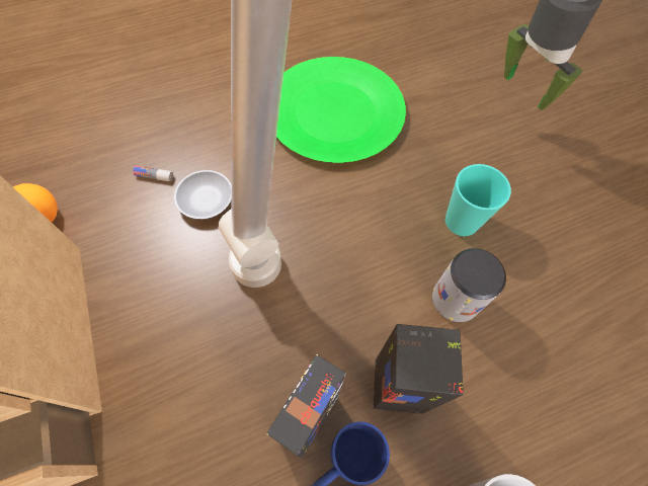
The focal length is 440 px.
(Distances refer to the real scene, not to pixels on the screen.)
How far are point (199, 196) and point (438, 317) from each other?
440 mm

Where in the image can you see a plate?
[338,109]

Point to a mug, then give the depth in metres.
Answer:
(357,455), 0.575 metres

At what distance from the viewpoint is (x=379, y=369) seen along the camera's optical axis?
0.581 meters

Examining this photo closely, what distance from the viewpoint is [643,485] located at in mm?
570

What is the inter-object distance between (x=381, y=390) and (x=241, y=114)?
0.362 meters

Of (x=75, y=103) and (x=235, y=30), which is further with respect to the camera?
(x=75, y=103)

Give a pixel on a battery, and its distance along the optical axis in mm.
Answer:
(153,173), 753 mm

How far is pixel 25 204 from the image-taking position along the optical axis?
569 mm

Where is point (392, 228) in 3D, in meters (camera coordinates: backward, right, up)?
(-0.734, 0.114, 0.025)

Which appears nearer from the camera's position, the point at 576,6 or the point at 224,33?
the point at 576,6

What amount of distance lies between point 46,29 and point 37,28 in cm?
1.8

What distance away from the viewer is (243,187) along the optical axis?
48.7cm

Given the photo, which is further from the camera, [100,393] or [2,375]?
[100,393]

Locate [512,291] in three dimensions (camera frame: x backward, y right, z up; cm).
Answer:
(-68.8, 29.6, -7.5)

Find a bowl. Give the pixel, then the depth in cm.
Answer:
[203,194], 75.1 cm

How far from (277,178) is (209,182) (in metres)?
0.119

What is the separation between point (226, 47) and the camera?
92.2 cm

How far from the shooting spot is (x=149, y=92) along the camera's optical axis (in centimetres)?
86.0

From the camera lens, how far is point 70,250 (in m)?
0.665

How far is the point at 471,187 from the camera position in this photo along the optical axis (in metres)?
0.708
